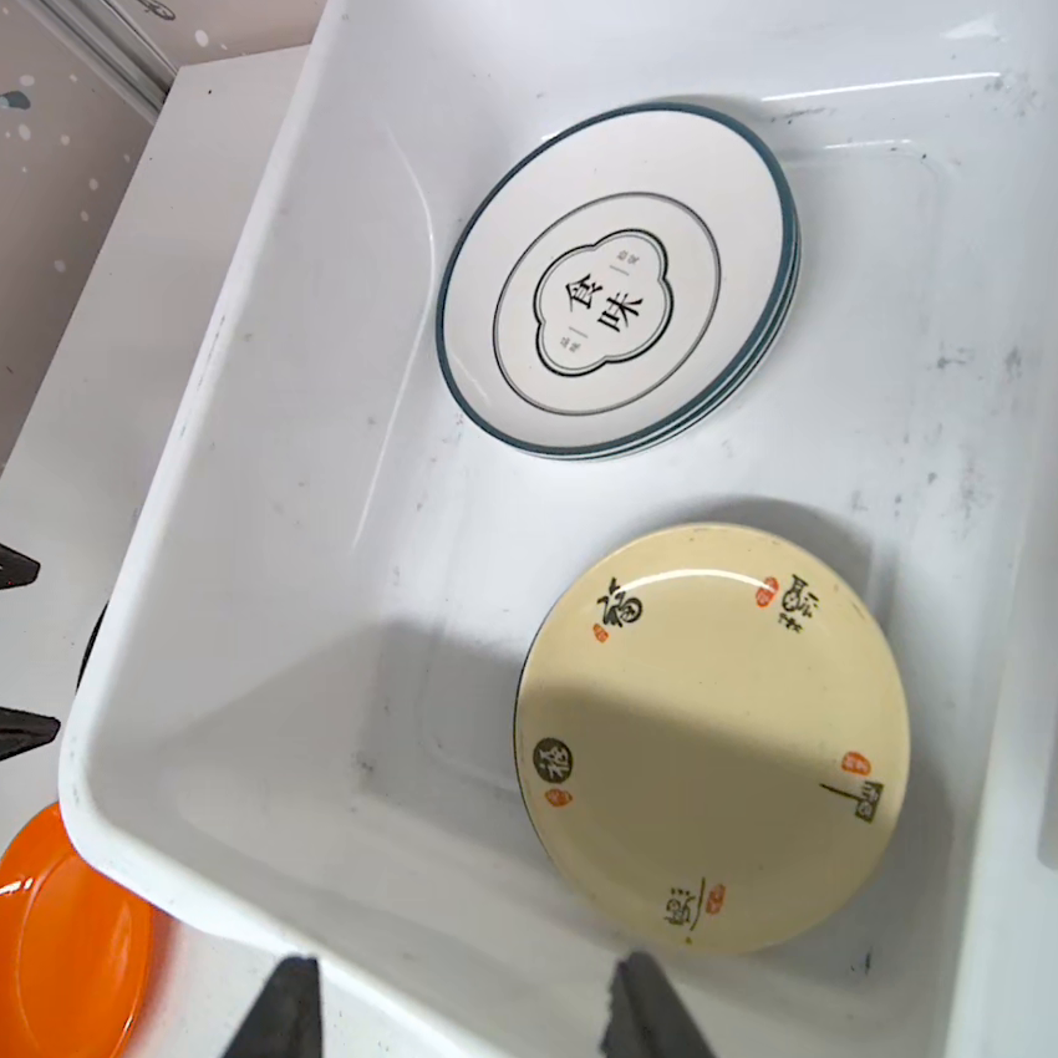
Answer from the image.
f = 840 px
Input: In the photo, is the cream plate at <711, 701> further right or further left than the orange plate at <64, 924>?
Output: right
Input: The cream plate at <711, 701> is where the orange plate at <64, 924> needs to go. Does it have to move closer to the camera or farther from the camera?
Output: closer
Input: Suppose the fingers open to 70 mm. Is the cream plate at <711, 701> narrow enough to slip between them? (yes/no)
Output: No
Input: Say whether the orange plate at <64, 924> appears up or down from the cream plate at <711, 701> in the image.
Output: down
